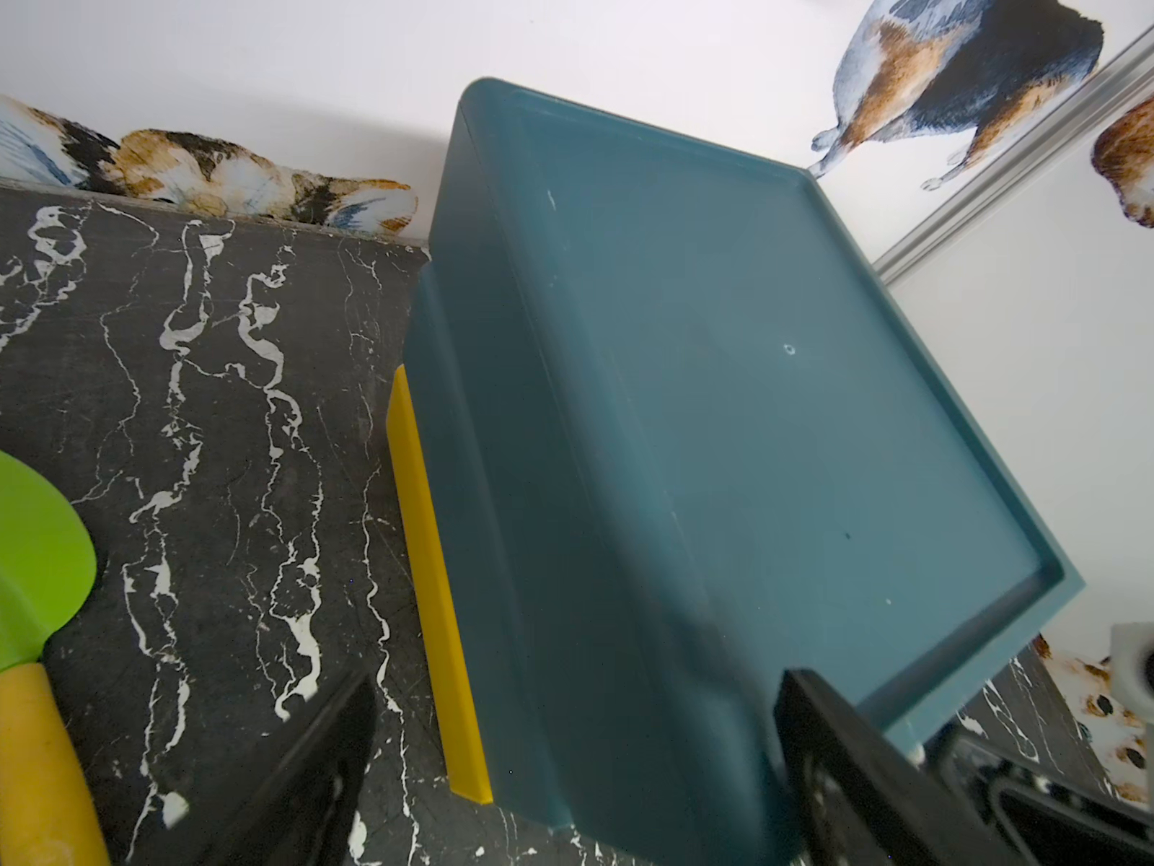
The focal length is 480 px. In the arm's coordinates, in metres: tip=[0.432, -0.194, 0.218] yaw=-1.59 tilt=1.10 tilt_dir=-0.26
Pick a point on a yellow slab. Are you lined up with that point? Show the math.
Yellow slab: pixel (470, 783)
Spot straight below the gripper: (403, 736)
Gap right in the image: about 0.022 m
Gap up in the image: about -0.018 m
Image right, in the arm's axes = (cos(yaw), sin(yaw)) = (cos(-1.59), sin(-1.59)) = (-0.019, -1.000)
Image up, in the arm's axes = (-sin(yaw), cos(yaw)) = (1.000, -0.019)
Move = gap right * image right + gap up * image up = 0.022 * (-0.019, -1.000) + (-0.018) * (1.000, -0.019) = (-0.018, -0.022) m
Goal = tip + move = (0.432, -0.194) + (-0.018, -0.022) = (0.414, -0.216) m
Length of the move = sqrt((-0.018)^2 + (-0.022)^2) = 0.028 m
Lined up (within 0.02 m)? 0.028 >= 0.02, so no
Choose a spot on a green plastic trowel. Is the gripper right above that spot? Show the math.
Green plastic trowel: pixel (18, 536)
Spot straight below the gripper: (403, 736)
Gap right in the image: about -0.183 m
Gap up in the image: about 0.069 m
Image right, in the arm's axes = (cos(yaw), sin(yaw)) = (cos(-1.59), sin(-1.59)) = (-0.019, -1.000)
Image up, in the arm's axes = (-sin(yaw), cos(yaw)) = (1.000, -0.019)
Move = gap right * image right + gap up * image up = -0.183 * (-0.019, -1.000) + 0.069 * (1.000, -0.019) = (0.072, 0.182) m
Goal = tip + move = (0.432, -0.194) + (0.072, 0.182) = (0.504, -0.012) m
Length of the move = sqrt(0.072^2 + 0.182^2) = 0.196 m
Lined up (within 0.02 m)? 0.196 >= 0.02, so no
